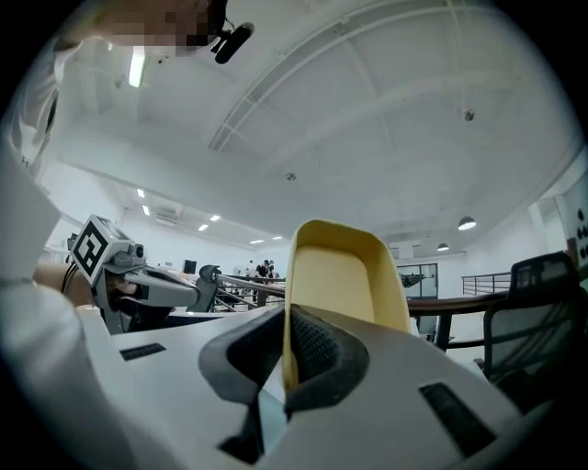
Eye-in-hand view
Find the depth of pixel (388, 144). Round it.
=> 2.2 m
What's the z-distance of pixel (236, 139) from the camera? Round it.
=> 2.2 m
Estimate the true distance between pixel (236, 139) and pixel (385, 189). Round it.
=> 3.7 m
